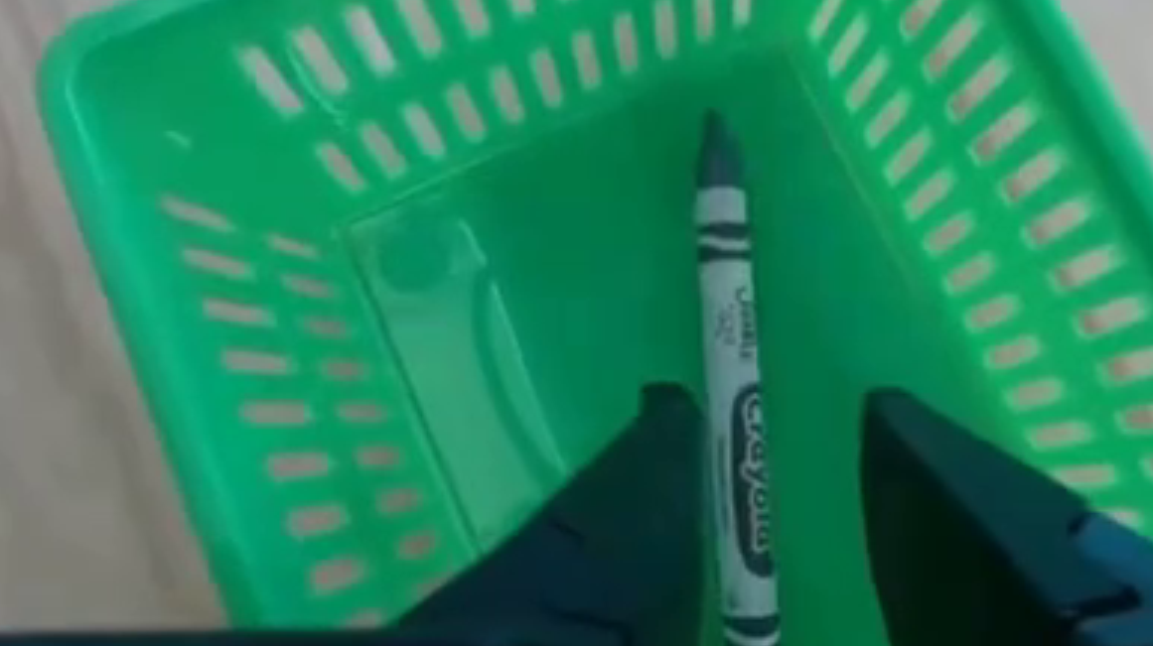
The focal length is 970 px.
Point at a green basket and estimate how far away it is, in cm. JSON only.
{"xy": [1088, 370], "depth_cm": 13.5}
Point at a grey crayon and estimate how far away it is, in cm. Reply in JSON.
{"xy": [740, 442], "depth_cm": 15.1}
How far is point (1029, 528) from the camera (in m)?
0.072
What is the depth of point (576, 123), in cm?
16.6
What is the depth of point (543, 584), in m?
0.062
